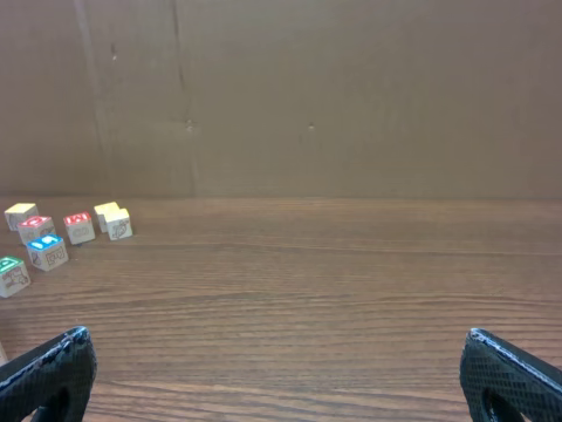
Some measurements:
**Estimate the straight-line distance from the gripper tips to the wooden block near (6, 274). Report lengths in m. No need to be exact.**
0.42 m

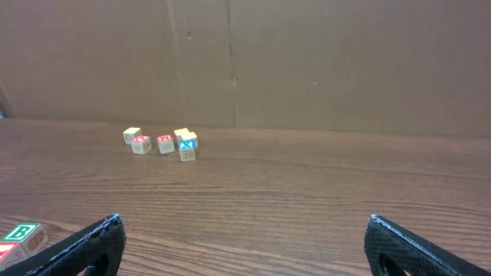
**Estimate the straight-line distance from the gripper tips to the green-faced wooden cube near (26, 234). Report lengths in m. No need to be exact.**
0.35 m

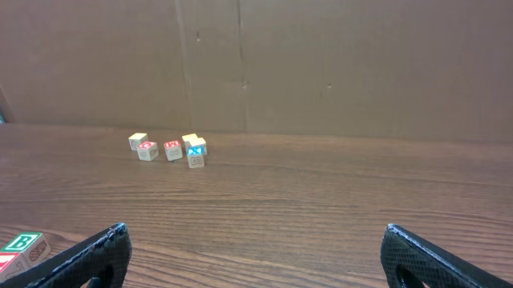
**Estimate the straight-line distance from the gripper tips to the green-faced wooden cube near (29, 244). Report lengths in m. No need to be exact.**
0.35 m

